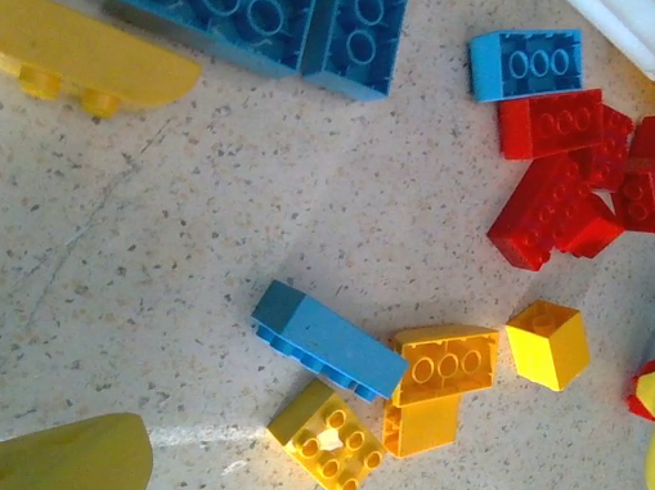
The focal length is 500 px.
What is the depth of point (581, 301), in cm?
34.4
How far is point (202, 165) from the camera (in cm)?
19.2
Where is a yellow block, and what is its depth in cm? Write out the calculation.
Position in the image: (550, 345)
Edges: (538, 302), (561, 390)
Span in the image = sqrt((561 - 538)**2 + (390 - 302)**2) = 91 px
Physical span ~ 5.4 cm
Distance from the camera = focal length * physical span / span in the image = 500 * 5.4 / 91 = 29.7 cm
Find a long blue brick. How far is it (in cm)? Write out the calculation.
Position in the image: (327, 340)
Edges: (258, 302), (397, 385)
Span in the image = sqrt((397 - 258)**2 + (385 - 302)**2) = 162 px
Physical span ~ 7.0 cm
Distance from the camera = focal length * physical span / span in the image = 500 * 7.0 / 162 = 21.6 cm
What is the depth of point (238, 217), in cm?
20.4
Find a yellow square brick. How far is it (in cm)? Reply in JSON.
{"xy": [327, 439], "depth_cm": 22.0}
